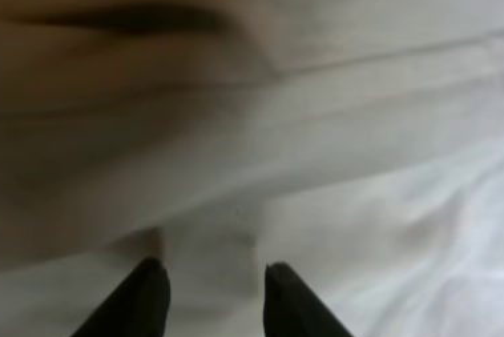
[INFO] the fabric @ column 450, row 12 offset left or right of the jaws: right 6.7 centimeters
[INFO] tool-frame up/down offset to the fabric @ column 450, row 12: up 4.7 centimeters
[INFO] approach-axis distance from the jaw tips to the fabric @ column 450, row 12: 5.4 centimeters
